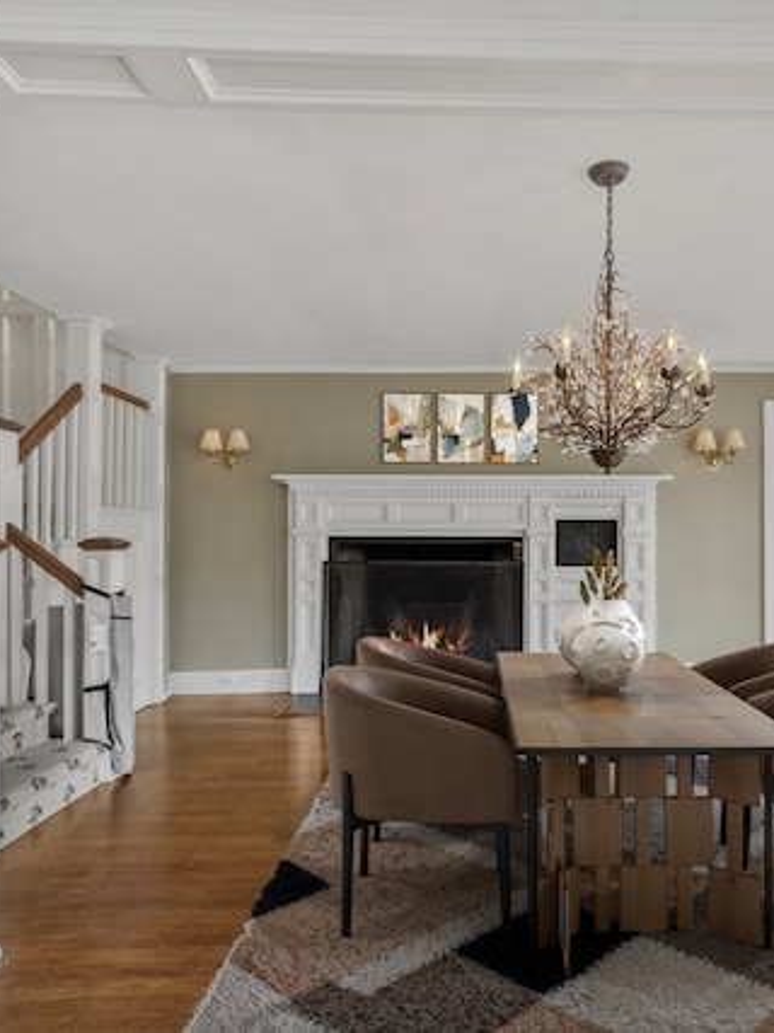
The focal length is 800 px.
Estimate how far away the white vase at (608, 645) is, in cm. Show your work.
Endpoints: (603, 599), (604, 691)
True size ≈ 31.5 cm
Size in pixels = sqrt((604 - 603)^2 + (691 - 599)^2) = 92 px
Depth = focal length * true size / size in pixels = 800 * 31.5 / 92 = 273.9 cm
